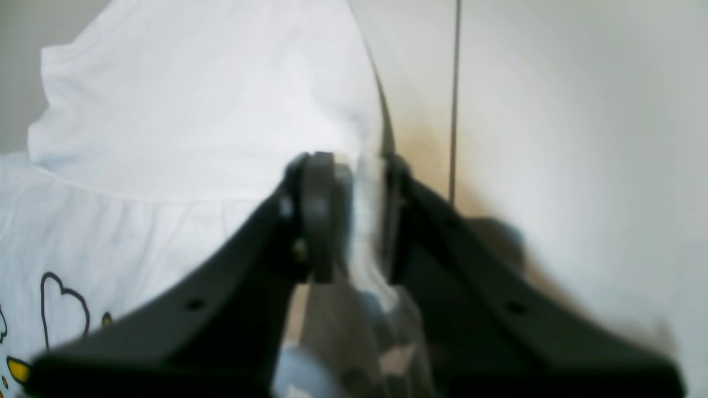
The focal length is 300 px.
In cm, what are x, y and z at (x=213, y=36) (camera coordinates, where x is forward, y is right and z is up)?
(14.0, -6.6, 7.6)

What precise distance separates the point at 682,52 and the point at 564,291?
0.08 metres

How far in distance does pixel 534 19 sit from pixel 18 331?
1.019 ft

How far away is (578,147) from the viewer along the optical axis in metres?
0.10

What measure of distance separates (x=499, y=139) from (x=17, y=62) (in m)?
0.29

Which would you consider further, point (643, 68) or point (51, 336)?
point (51, 336)

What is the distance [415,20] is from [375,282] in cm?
9.7

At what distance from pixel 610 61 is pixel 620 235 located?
0.06m

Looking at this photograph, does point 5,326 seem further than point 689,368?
Yes

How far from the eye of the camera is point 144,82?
152mm

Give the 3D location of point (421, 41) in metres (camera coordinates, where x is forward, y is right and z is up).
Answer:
(0.113, 0.025, 0.059)

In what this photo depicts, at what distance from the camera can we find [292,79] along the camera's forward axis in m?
0.13

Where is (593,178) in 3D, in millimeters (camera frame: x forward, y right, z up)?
(96, 76, 7)

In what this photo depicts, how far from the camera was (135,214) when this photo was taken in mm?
151

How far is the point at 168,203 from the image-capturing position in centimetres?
14.4

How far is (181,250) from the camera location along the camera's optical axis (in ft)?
0.46

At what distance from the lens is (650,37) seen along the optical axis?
0.09 meters

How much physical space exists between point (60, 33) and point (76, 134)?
0.222ft

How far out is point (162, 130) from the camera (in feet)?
0.49

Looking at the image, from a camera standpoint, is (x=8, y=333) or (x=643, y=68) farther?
(x=8, y=333)

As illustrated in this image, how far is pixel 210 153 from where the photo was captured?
0.437 feet
